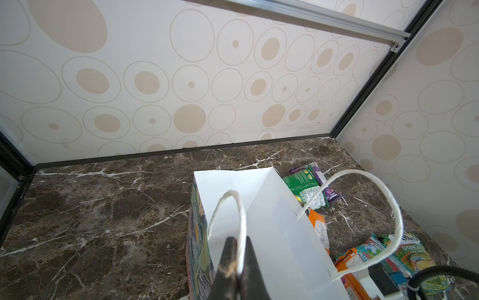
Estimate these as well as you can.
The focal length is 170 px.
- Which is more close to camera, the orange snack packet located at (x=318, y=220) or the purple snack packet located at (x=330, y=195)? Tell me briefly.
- Closer: the orange snack packet
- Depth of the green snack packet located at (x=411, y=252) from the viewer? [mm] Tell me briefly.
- I'd estimate 464 millimetres.
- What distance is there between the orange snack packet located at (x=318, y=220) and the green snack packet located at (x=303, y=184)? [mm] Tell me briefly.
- I get 104 millimetres.
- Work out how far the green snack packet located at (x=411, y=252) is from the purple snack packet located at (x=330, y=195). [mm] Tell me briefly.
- The distance is about 235 millimetres.
